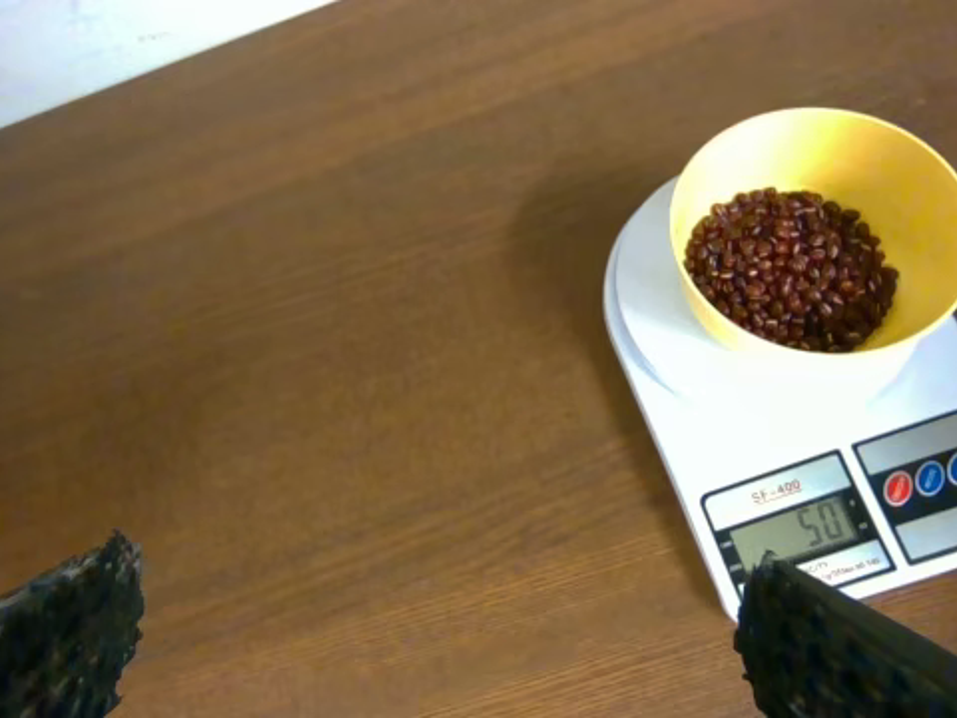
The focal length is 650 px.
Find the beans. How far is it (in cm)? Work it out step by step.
Location: (790, 270)
Edge pixels: (696, 226), (889, 307)
Apparent size = √((889 - 696)² + (307 - 226)²) = 209 px
Real size ≈ 9.2 cm
Depth = focal length × real size / apparent size = 650 × 9.2 / 209 = 28.6 cm
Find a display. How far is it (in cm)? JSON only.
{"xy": [800, 523], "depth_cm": 29.1}
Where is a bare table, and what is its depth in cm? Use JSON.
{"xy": [314, 300], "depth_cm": 39.9}
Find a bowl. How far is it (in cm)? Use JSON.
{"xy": [930, 222], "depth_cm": 27.8}
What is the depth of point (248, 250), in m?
0.422
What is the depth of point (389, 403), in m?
0.367
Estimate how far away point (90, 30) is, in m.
0.459
